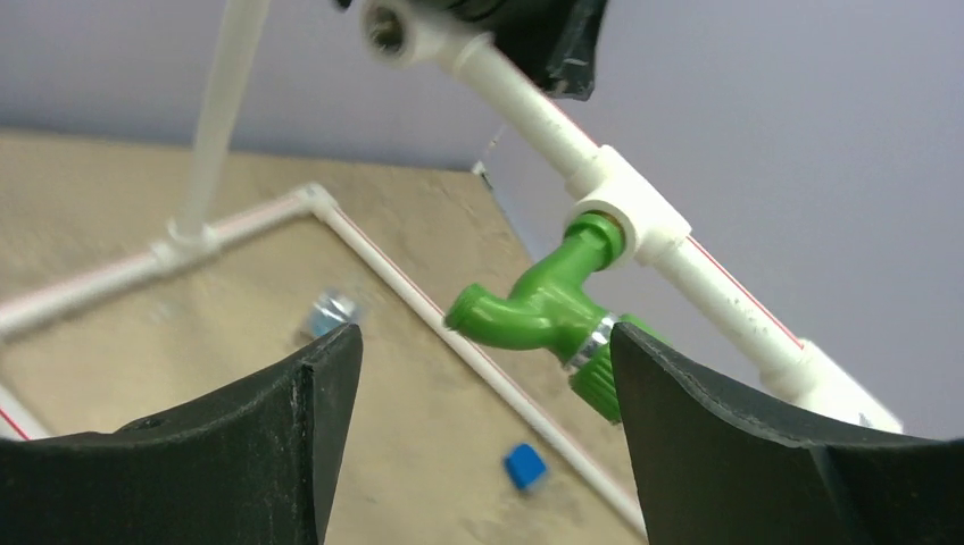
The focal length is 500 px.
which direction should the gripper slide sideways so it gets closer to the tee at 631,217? right
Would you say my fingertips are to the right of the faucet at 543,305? nope
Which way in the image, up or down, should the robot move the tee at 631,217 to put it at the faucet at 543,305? down
